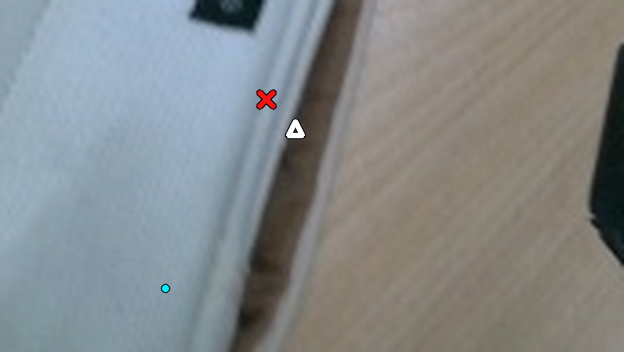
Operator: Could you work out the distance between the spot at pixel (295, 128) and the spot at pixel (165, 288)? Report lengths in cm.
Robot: 5cm
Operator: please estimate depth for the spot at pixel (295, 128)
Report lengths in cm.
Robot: 18cm
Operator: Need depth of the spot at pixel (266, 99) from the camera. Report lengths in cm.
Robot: 18cm
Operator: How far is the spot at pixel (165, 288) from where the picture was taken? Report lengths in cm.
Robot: 16cm
